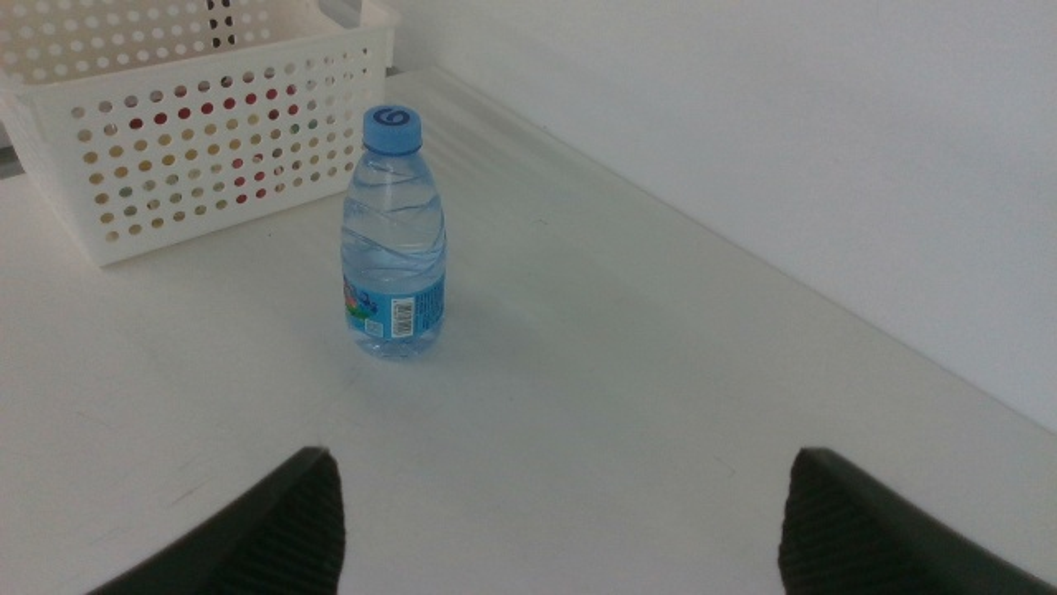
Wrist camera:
Operator: Is the dustbin the wrong answer to 'which is more to the right in this image, the dustbin or the bottle at [393, 232]?'
Robot: yes
Operator: In a left-right mirrored copy of this photo, which side shows the dustbin, right or left?
Robot: right
Operator: Viewed upside down, would the dustbin look higher in the photo than the bottle at [393, 232]?
Robot: no
